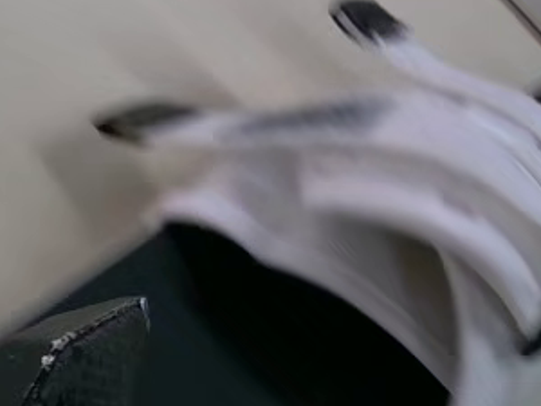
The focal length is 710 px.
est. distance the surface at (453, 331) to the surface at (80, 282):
8.5 cm
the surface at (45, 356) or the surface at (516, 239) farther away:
the surface at (516, 239)
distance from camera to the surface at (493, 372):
15.3 cm
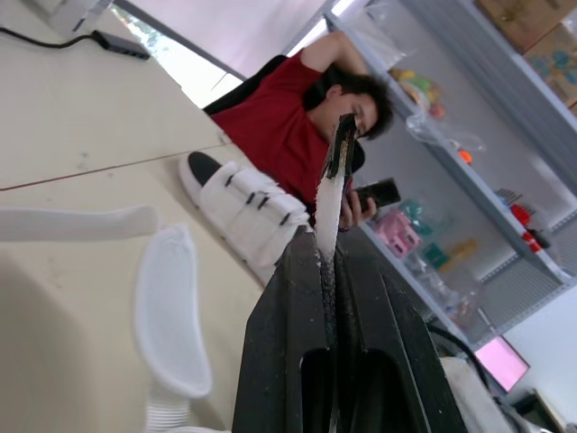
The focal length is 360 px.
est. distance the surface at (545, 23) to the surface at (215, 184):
130.8 cm
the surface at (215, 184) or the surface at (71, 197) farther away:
the surface at (215, 184)
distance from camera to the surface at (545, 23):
111.7 cm
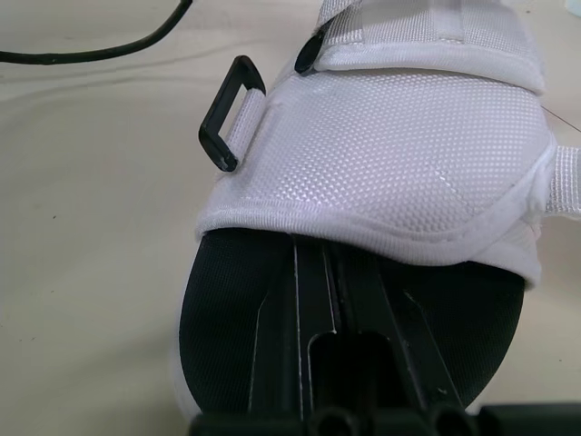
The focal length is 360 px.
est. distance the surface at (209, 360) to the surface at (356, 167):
5.4 cm
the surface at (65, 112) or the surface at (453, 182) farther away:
the surface at (65, 112)
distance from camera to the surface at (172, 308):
10.3 cm
